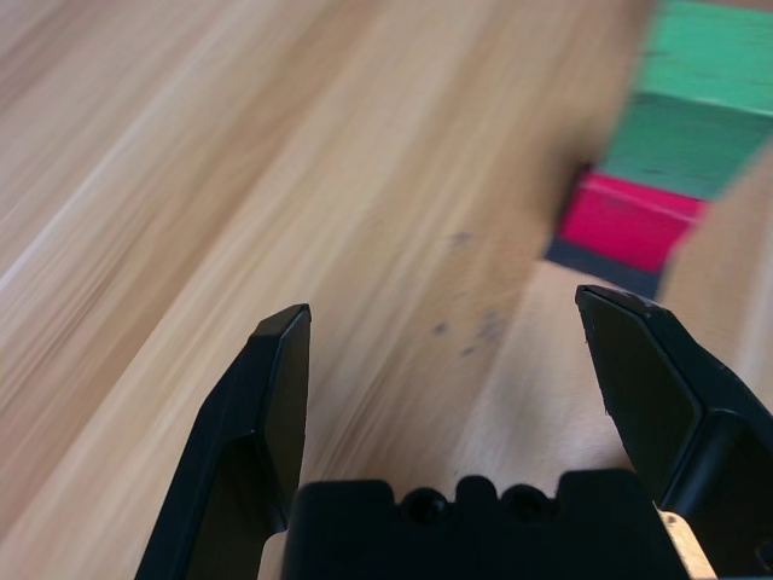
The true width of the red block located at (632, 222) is 4.0 centimeters.
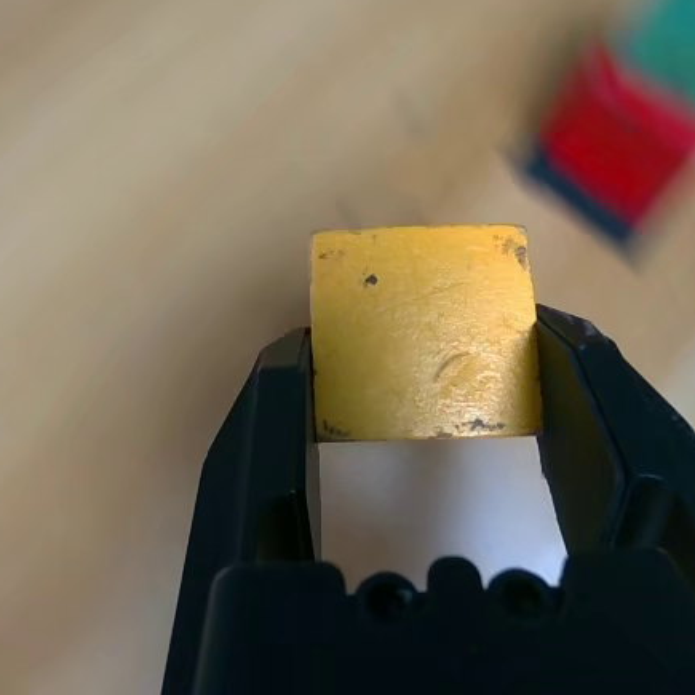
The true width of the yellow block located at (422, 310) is 4.0 centimeters.
